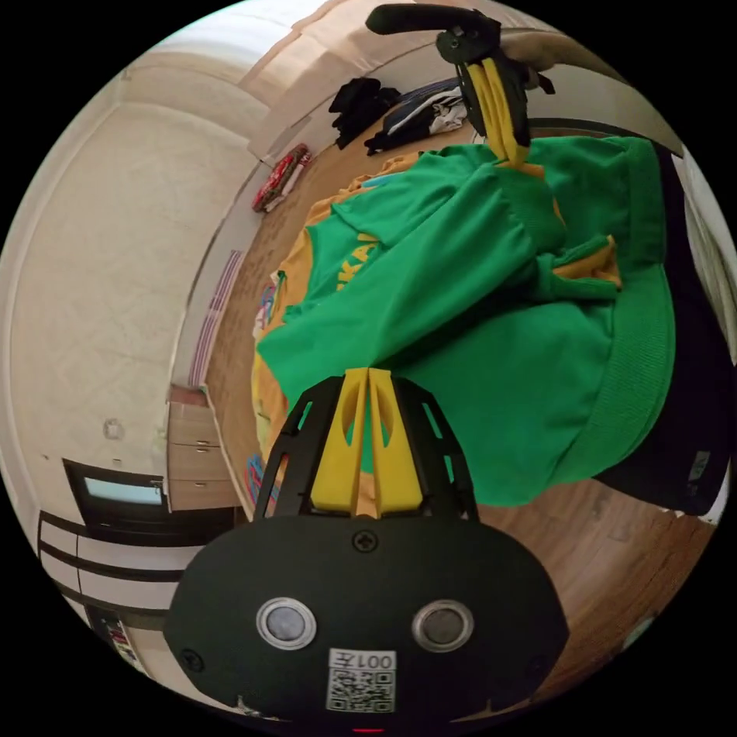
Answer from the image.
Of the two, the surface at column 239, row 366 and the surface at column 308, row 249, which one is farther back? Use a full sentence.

Between the surface at column 239, row 366 and the surface at column 308, row 249, the one lying at greater depth is the surface at column 239, row 366.

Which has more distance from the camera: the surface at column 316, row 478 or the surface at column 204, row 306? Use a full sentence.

Between the surface at column 316, row 478 and the surface at column 204, row 306, the one that lies farther from the camera is the surface at column 204, row 306.

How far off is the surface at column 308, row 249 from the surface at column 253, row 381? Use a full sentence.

The actual distance between the surface at column 253, row 381 and the surface at column 308, row 249 is close to 41.4 cm.

